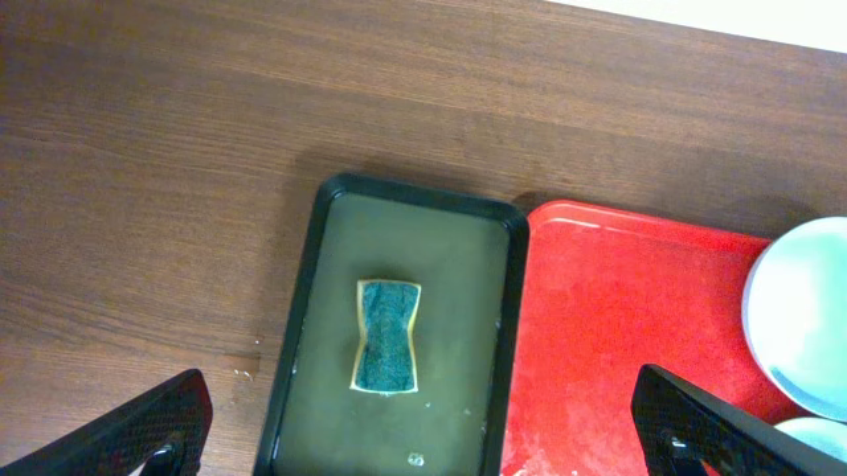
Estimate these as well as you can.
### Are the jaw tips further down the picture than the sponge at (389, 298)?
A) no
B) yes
B)

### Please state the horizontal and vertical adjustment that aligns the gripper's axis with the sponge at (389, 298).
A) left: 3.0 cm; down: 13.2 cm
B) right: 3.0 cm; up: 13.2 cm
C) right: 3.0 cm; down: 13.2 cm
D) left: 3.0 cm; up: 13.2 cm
A)

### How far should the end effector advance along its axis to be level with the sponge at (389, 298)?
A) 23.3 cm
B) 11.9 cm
A)

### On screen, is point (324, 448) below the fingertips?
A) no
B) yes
B)

